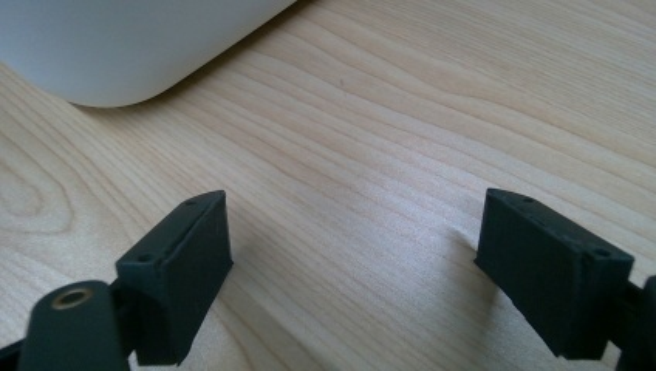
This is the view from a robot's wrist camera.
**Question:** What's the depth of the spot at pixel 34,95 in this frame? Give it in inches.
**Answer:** 5.5

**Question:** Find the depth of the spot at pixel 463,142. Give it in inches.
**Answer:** 5.0

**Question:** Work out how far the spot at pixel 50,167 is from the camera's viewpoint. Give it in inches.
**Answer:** 4.8

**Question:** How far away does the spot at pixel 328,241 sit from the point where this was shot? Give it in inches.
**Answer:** 4.3

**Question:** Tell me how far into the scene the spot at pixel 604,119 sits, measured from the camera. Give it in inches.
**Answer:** 5.2

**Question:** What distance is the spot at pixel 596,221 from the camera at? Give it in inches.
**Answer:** 4.4

